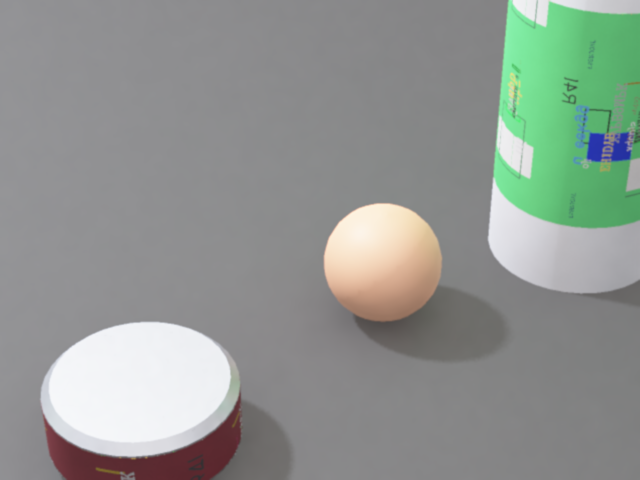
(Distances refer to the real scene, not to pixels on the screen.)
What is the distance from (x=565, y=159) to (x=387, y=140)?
17.9 cm

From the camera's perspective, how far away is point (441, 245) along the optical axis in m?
0.735

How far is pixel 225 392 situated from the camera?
58.9 centimetres

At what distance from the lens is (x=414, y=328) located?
0.679 metres

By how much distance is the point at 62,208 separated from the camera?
76.3 centimetres

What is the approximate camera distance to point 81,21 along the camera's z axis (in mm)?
945

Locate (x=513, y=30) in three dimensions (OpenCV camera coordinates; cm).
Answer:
(9.1, -9.8, 65.3)

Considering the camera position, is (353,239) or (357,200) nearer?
(353,239)

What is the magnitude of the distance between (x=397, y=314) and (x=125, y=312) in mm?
136

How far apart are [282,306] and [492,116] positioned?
0.726 feet

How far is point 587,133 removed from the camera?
25.50 inches

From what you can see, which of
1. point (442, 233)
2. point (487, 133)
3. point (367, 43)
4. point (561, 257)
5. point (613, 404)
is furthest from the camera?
point (367, 43)

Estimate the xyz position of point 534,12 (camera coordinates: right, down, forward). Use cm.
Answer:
(9.7, -10.3, 63.1)

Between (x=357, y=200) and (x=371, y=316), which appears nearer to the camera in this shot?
(x=371, y=316)

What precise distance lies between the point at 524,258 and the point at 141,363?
211 mm

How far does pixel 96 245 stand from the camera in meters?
0.735

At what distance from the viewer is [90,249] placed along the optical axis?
0.732 metres

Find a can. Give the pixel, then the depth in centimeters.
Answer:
(143, 405), 58.3 centimeters
